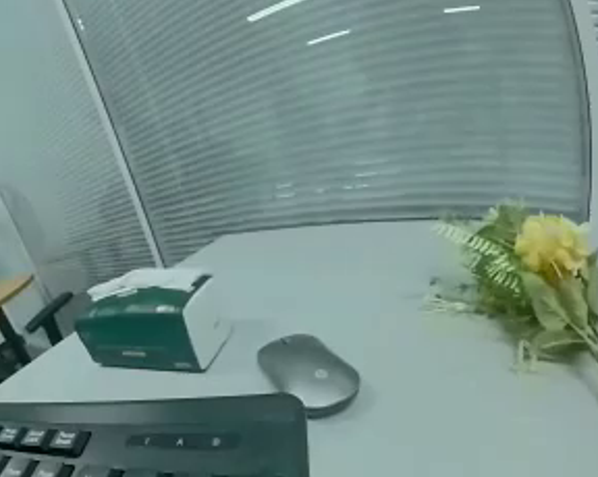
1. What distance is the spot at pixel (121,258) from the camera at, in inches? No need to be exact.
about 41 in
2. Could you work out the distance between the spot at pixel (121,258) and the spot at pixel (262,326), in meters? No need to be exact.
about 0.92 m
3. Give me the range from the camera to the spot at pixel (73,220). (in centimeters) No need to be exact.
about 108 cm
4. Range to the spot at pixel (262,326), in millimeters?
about 352 mm
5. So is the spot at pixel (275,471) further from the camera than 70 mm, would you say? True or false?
true
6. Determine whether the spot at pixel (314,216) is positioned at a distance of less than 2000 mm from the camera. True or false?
true
